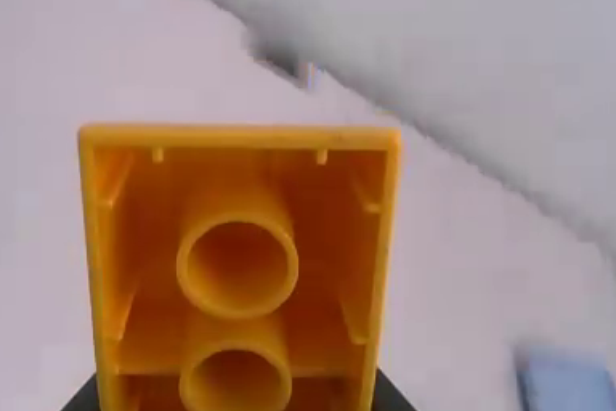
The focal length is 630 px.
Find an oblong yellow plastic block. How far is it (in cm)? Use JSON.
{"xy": [241, 334], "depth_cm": 7.2}
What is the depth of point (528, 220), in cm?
79.2
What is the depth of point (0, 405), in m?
0.273
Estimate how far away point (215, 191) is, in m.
0.072
